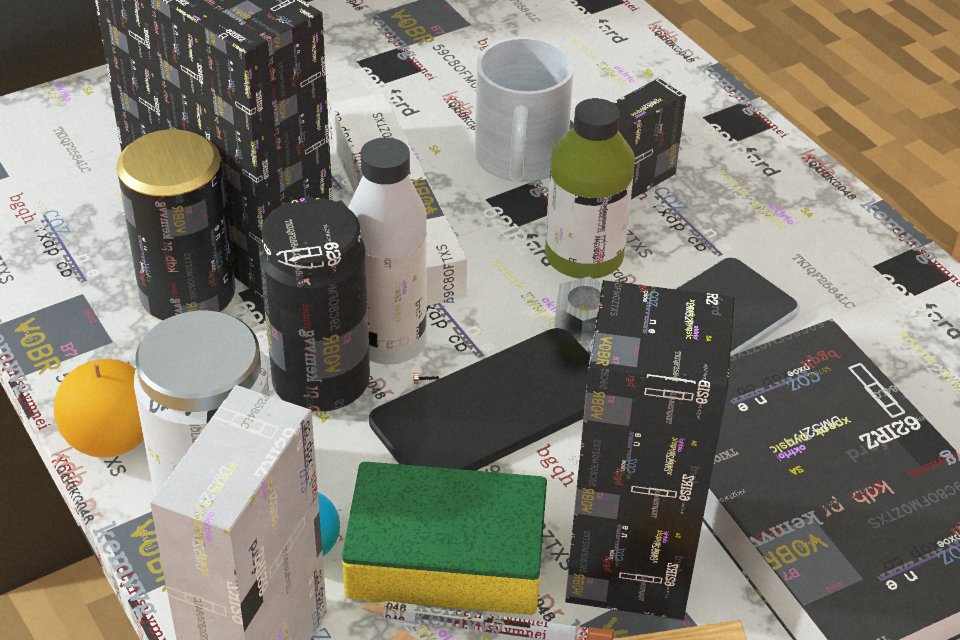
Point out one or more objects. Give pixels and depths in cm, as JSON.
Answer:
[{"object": "box", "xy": [648, 446], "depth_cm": 83.1}, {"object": "pencil", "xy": [484, 622], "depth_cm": 91.4}]

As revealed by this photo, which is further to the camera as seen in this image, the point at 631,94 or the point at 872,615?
the point at 631,94

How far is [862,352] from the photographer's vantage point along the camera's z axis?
1.04 metres

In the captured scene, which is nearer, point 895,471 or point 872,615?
point 872,615

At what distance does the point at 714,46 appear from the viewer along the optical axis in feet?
8.05

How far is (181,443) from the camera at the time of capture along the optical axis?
909 millimetres

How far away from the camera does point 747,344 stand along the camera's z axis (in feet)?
3.55

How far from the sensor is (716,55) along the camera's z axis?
2.44m

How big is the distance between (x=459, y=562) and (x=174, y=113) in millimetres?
371

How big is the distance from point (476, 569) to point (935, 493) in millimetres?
282

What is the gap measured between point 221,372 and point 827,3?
1.87 metres

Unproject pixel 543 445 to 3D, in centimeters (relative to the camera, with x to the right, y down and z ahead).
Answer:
(4.1, 8.0, 102.3)

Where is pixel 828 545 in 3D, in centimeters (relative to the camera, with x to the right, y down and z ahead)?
(20.2, 13.1, 93.0)

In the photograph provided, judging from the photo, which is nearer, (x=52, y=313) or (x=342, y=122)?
(x=52, y=313)

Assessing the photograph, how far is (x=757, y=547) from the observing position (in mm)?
927

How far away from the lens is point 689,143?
4.098 ft

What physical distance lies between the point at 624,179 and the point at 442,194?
0.17 metres

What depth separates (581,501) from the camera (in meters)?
0.87
